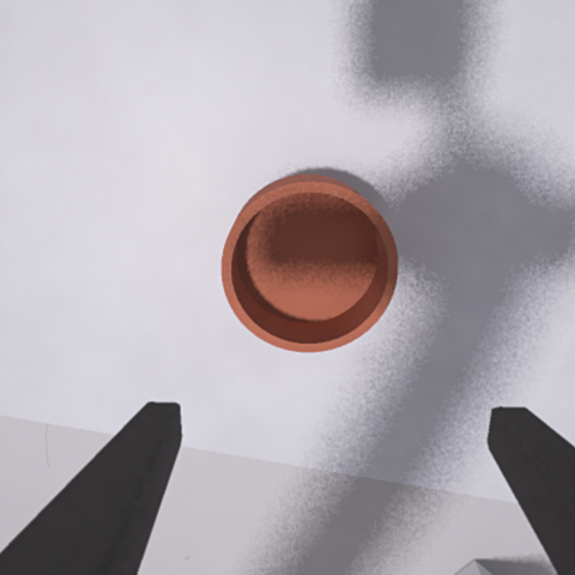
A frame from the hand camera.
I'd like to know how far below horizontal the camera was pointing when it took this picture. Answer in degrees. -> Approximately 72 degrees.
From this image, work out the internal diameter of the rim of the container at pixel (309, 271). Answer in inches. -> Approximately 2.5 inches.
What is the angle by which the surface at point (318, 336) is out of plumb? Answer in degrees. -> Approximately 0 degrees.
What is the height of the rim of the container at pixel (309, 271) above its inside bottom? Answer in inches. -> Approximately 1.0 inches.
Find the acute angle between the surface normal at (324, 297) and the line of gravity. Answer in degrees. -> Approximately 0 degrees.
